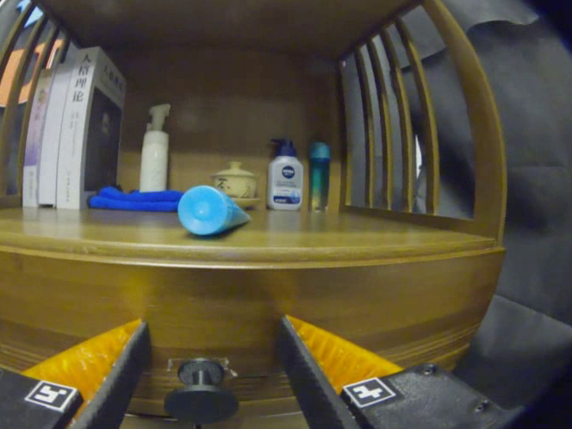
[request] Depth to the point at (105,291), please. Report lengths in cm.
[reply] Roughly 12.1 cm
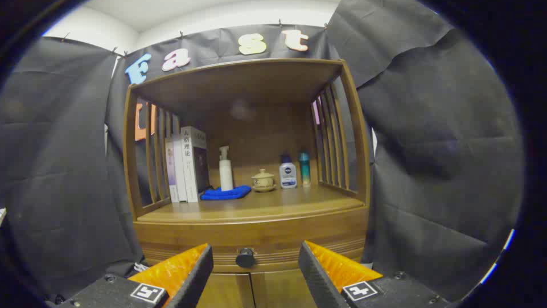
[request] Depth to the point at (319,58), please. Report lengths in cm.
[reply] Roughly 103.2 cm
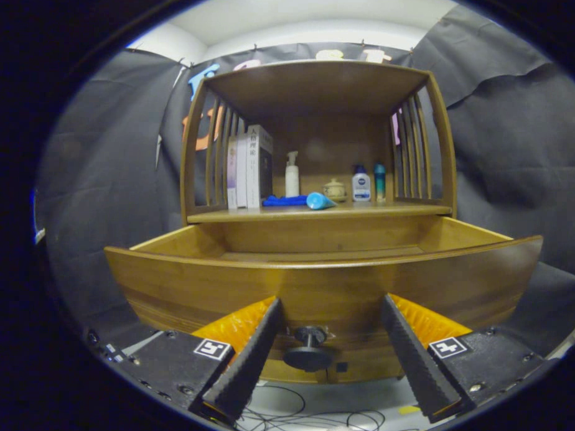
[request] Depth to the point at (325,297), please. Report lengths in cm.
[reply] Roughly 13.9 cm
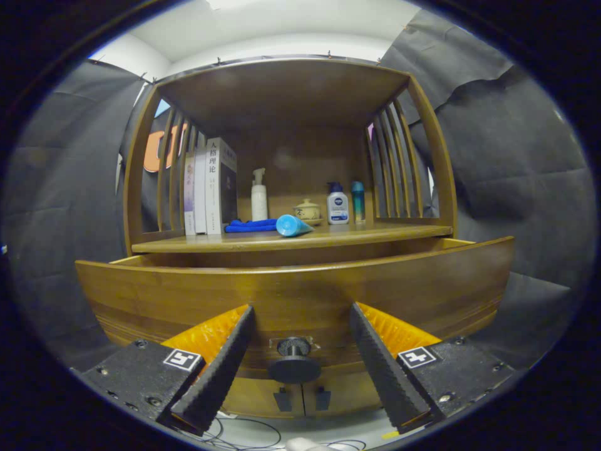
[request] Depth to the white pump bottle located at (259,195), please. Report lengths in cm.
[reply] Roughly 54.8 cm
